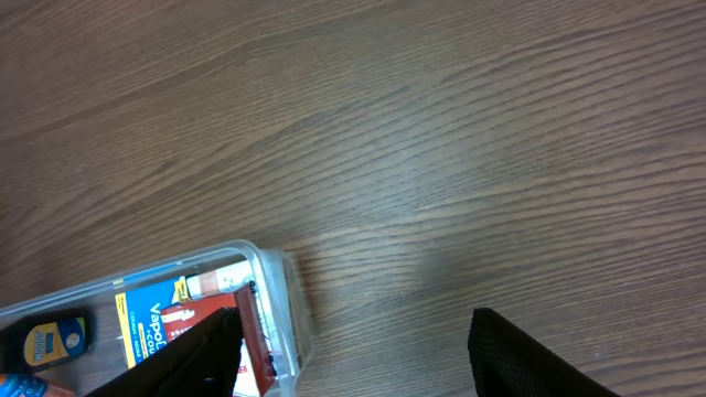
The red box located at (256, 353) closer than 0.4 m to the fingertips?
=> Yes.
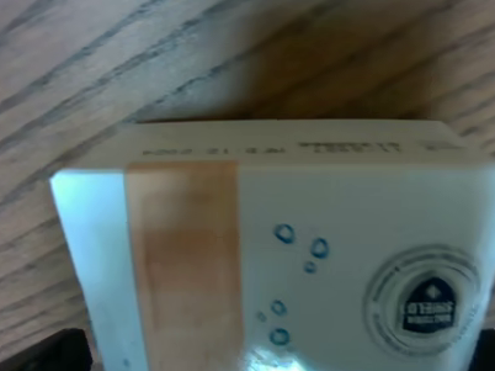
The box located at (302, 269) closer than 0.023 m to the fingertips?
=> No.
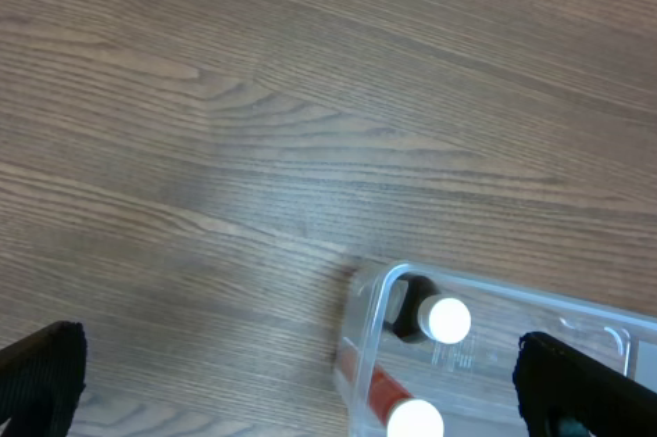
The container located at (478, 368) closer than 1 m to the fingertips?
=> Yes.
